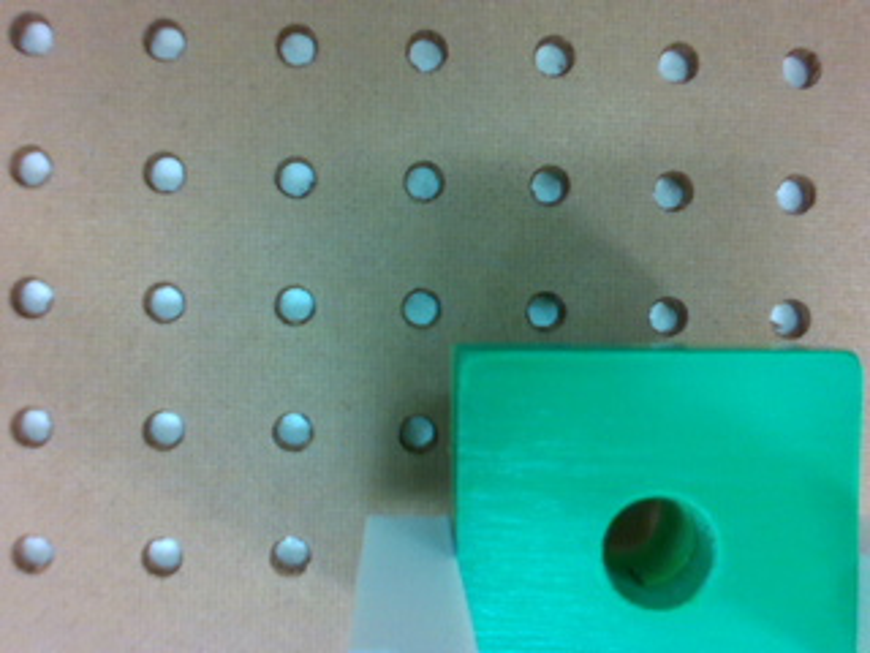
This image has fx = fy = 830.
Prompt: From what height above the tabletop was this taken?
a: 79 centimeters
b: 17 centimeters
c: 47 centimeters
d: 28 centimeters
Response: b: 17 centimeters

